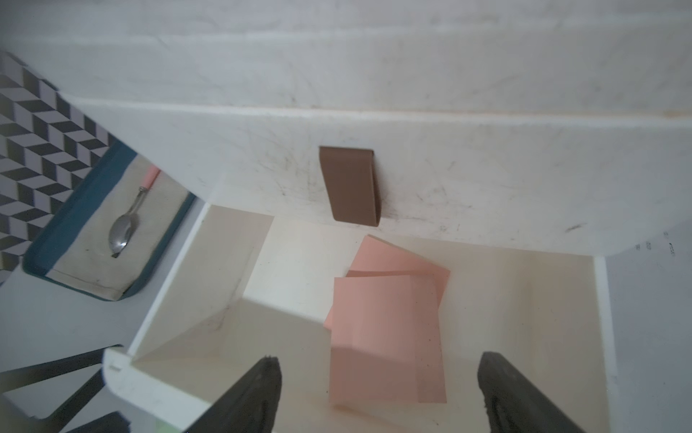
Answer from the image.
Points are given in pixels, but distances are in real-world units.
Operator: Determine the distance from the spot at pixel (479,381) to the spot at pixel (366,196). A rough figure will do. Tell me briefly.
Robot: My estimate is 8 cm.
Operator: Please report the distance between the lens and the spot at pixel (366,196). A rough figure will do. Tell me briefly.
Robot: The depth is 10 cm.
Operator: Estimate the distance from the camera to the spot at pixel (479,381). A rough figure will do. Tell me briefly.
Robot: That's 9 cm.
